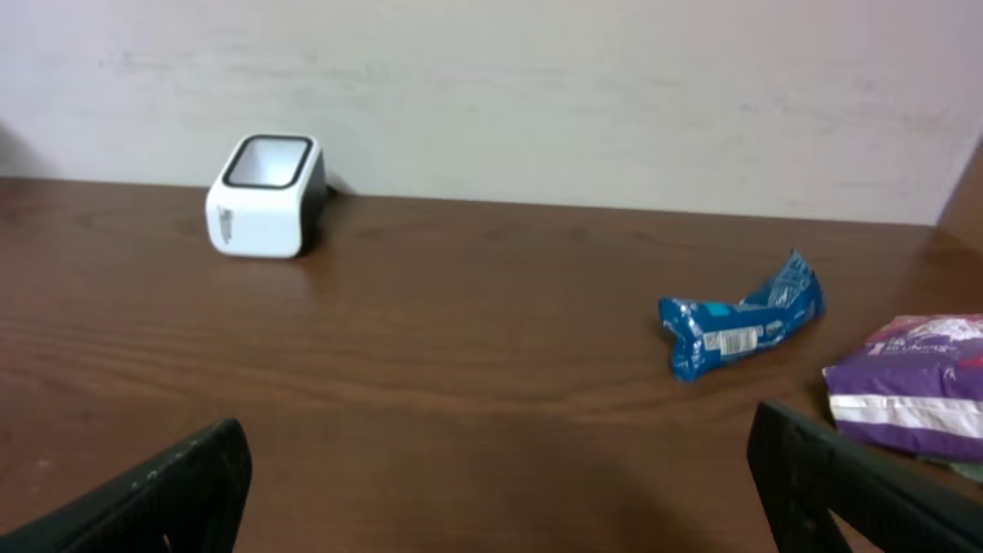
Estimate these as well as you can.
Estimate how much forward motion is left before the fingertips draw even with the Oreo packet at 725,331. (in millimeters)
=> Close to 241 mm.
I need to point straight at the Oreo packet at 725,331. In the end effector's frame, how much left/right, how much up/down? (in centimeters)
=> Move the gripper 17.2 cm right and 11.6 cm down.
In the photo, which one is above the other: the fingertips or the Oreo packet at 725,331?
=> In the photo, the Oreo packet at 725,331 is above the fingertips.
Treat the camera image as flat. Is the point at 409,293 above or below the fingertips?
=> In the camera image, the point at 409,293 is above the fingertips.
